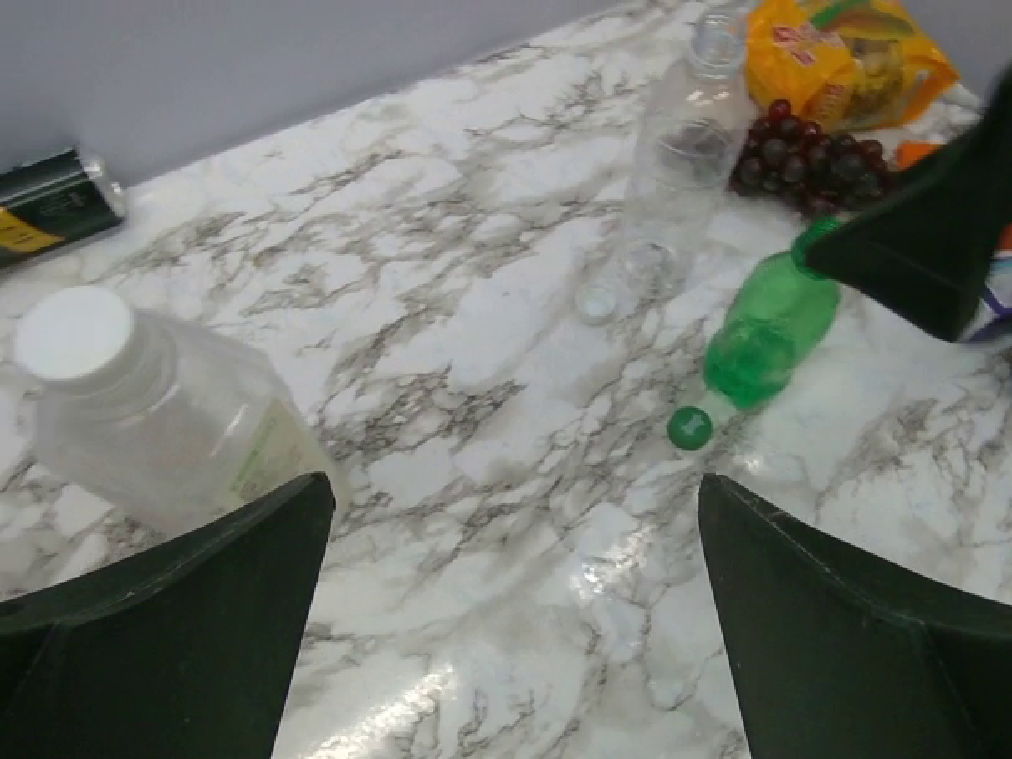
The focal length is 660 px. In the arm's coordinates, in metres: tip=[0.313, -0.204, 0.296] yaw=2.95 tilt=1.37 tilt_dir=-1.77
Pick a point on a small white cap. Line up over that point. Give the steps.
Small white cap: at (76, 335)
Spot straight below the gripper: (506, 660)
Offset right in the image: about -0.146 m
Offset up in the image: about 0.071 m
Image right, in the arm's axes = (cos(yaw), sin(yaw)) = (cos(2.95), sin(2.95)) = (-0.982, 0.190)
Image up, in the arm's axes = (-sin(yaw), cos(yaw)) = (-0.190, -0.982)
Move = offset right * image right + offset up * image up = -0.146 * (-0.982, 0.190) + 0.071 * (-0.190, -0.982) = (0.130, -0.097) m
Target = tip + move = (0.313, -0.204) + (0.130, -0.097) = (0.443, -0.301) m
Length of the move = sqrt(0.130^2 + (-0.097)^2) = 0.162 m
Already lined up (within 0.02 m)? 0.162 >= 0.02, so no
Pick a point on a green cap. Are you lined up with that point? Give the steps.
Green cap: at (690, 427)
Spot straight below the gripper: (506, 660)
Offset right in the image: about 0.123 m
Offset up in the image: about 0.149 m
Image right, in the arm's axes = (cos(yaw), sin(yaw)) = (cos(2.95), sin(2.95)) = (-0.982, 0.190)
Image up, in the arm's axes = (-sin(yaw), cos(yaw)) = (-0.190, -0.982)
Move = offset right * image right + offset up * image up = 0.123 * (-0.982, 0.190) + 0.149 * (-0.190, -0.982) = (-0.149, -0.123) m
Target = tip + move = (0.313, -0.204) + (-0.149, -0.123) = (0.164, -0.327) m
Length of the move = sqrt((-0.149)^2 + (-0.123)^2) = 0.193 m
Lined up (within 0.02 m)? 0.193 >= 0.02, so no
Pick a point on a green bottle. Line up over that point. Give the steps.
Green bottle: at (782, 310)
Spot straight below the gripper: (506, 660)
Offset right in the image: about 0.154 m
Offset up in the image: about 0.173 m
Image right, in the arm's axes = (cos(yaw), sin(yaw)) = (cos(2.95), sin(2.95)) = (-0.982, 0.190)
Image up, in the arm's axes = (-sin(yaw), cos(yaw)) = (-0.190, -0.982)
Move = offset right * image right + offset up * image up = 0.154 * (-0.982, 0.190) + 0.173 * (-0.190, -0.982) = (-0.184, -0.141) m
Target = tip + move = (0.313, -0.204) + (-0.184, -0.141) = (0.129, -0.345) m
Length of the move = sqrt((-0.184)^2 + (-0.141)^2) = 0.232 m
Already lined up (within 0.02 m)? 0.232 >= 0.02, so no
